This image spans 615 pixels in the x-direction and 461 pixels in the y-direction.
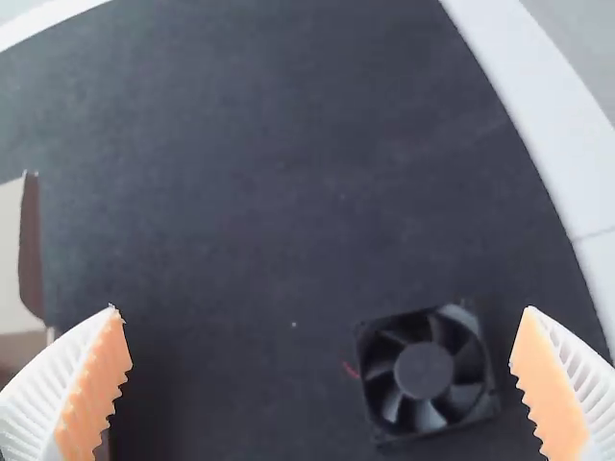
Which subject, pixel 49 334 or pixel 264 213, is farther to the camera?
pixel 264 213

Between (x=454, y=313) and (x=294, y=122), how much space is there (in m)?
0.270

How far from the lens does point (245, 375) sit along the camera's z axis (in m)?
0.404

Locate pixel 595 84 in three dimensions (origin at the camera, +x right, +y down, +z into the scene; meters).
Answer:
(0.341, -0.193, 0.529)

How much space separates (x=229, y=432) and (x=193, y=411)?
35mm

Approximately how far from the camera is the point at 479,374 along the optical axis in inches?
13.69

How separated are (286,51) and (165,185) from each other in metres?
0.227

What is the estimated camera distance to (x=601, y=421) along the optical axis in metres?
0.086

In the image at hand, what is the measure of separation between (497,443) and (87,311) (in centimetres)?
37.5

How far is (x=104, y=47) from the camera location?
69.6 centimetres

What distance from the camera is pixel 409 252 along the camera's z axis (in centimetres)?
43.9

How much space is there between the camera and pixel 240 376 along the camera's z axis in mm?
404

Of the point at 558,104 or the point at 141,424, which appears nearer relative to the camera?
the point at 141,424

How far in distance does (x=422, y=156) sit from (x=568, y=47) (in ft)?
0.976

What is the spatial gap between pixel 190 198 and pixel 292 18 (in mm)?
303

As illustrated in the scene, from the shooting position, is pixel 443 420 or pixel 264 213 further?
pixel 264 213

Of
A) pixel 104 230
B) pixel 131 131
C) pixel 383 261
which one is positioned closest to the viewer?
pixel 383 261

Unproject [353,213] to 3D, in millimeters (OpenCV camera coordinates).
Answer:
(34, -25, 467)

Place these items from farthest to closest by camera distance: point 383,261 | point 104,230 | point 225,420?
point 104,230
point 383,261
point 225,420

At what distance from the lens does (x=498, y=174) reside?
18.41 inches

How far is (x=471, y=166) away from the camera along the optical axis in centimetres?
47.6

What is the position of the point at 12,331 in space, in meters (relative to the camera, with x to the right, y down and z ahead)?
(-0.238, 0.071, 0.348)

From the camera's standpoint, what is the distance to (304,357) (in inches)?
15.93
